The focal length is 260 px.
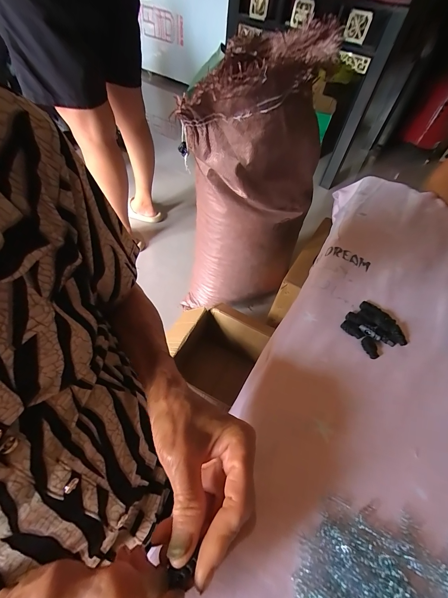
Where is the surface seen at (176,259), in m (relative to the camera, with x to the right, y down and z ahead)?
(-0.210, -0.172, 1.130)

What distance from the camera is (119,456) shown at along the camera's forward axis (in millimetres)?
273

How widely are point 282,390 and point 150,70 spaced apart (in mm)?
2826

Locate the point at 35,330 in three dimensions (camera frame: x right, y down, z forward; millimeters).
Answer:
(-149, 25, 203)

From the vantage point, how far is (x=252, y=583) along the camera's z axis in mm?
201

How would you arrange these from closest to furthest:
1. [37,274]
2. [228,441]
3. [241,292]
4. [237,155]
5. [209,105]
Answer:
[228,441] → [37,274] → [209,105] → [237,155] → [241,292]

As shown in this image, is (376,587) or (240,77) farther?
(240,77)

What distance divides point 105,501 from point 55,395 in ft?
0.390

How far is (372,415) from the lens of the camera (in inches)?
11.14

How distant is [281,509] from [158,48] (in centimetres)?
275.9

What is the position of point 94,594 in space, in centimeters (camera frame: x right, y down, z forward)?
(-6.6, 15.1, 13.2)

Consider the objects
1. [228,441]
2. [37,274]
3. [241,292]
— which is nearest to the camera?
[228,441]

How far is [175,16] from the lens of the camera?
1559 mm

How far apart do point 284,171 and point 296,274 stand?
277 millimetres

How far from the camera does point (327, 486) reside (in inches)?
9.55

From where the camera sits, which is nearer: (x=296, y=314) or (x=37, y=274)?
(x=37, y=274)

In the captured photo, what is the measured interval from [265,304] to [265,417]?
32.08 inches

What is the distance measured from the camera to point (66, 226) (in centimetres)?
21.7

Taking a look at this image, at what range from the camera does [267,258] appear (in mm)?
792

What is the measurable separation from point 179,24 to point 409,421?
7.483 ft

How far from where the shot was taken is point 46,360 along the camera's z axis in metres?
0.220

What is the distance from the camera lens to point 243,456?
0.596ft

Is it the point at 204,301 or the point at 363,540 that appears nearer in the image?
the point at 363,540
